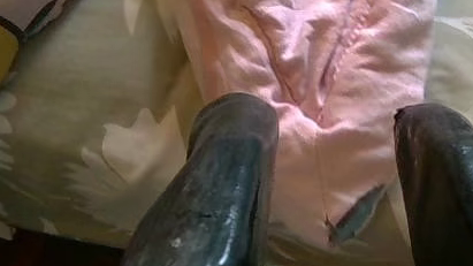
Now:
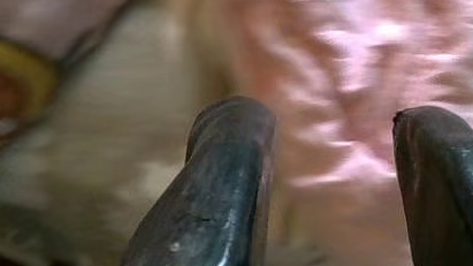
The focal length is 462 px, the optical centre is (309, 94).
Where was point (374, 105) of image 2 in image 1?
[308, 72]
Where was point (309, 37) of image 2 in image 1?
[252, 11]
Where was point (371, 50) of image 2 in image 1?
[307, 23]
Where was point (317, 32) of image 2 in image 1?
[259, 7]
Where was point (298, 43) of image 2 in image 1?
[243, 16]
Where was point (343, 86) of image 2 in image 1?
[282, 55]
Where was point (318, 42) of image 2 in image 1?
[260, 15]
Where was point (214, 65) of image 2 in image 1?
[169, 36]
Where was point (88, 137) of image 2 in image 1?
[50, 101]
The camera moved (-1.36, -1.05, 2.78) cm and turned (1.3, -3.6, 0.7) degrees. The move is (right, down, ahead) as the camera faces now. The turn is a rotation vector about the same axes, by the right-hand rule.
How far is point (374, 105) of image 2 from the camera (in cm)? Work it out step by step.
Match in image 1: (308, 72)
Lens distortion: small
Without the rotation = (308, 72) rotated by (-1.3, 3.6, -0.7) degrees = (337, 82)
Parallax in x = 337 - 374 = -37 px
Pixels from centre = 337 - 309 = 28 px
Depth = (focal length · move right - pixels from centre · move ahead) / parallax = (462 · (-1.36) - 28 · 2.78) / (-37) = (-628.32 - 77.84) / (-37) = -706.16 / (-37) = 19.1 cm
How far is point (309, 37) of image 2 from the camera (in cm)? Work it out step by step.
Match in image 1: (252, 11)
Lens distortion: small
Without the rotation = (252, 11) rotated by (-1.3, 3.6, -0.7) degrees = (281, 23)
Parallax in x = 281 - 309 = -28 px
Pixels from centre = 281 - 309 = -28 px
Depth = (focal length · move right - pixels from centre · move ahead) / parallax = (462 · (-1.36) - (-28) · 2.78) / (-28) = (-628.32 - (-77.84)) / (-28) = -550.48 / (-28) = 19.7 cm
